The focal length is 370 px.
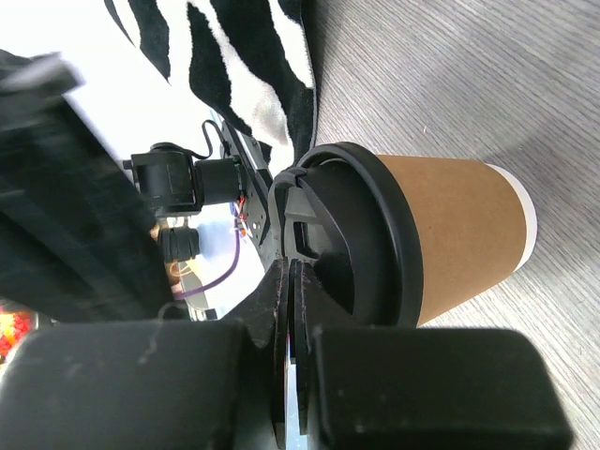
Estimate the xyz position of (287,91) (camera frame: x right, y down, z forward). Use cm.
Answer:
(-1.3, -11.8, 32.6)

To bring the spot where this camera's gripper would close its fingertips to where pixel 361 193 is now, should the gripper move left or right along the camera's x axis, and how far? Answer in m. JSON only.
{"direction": "right", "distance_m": 0.023}

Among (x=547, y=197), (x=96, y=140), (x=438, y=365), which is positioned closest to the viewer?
(x=438, y=365)

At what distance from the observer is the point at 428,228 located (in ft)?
0.41

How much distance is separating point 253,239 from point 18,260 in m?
0.41

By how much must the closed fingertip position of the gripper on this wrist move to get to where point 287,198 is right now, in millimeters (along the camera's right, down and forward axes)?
(-3, -29, 6)

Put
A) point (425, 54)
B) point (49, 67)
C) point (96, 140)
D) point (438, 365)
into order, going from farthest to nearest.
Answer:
1. point (425, 54)
2. point (96, 140)
3. point (49, 67)
4. point (438, 365)

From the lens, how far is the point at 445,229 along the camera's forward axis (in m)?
0.13

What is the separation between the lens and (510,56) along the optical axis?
16.4 cm

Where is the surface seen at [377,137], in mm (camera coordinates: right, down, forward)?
(53, -61, 257)

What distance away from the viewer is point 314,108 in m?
0.32

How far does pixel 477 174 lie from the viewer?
0.15m

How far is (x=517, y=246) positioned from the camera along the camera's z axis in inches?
6.17

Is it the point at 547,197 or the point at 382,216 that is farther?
the point at 547,197

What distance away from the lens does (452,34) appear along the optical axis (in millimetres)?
189

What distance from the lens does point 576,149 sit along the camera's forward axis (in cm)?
14.6

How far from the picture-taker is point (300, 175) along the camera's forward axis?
13.8cm

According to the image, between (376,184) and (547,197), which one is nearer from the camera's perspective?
(376,184)

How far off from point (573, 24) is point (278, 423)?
174 mm

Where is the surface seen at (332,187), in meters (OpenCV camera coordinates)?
(0.011, -0.013, 0.129)

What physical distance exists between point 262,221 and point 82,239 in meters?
0.35

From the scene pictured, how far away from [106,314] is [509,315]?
0.18m

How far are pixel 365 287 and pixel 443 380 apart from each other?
88mm

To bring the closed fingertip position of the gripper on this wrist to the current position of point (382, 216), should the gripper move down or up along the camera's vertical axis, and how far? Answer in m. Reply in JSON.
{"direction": "up", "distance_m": 0.021}

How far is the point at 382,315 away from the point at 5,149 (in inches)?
4.74

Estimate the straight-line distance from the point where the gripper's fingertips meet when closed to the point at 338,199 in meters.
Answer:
0.04

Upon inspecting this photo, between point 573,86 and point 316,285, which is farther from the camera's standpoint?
point 573,86
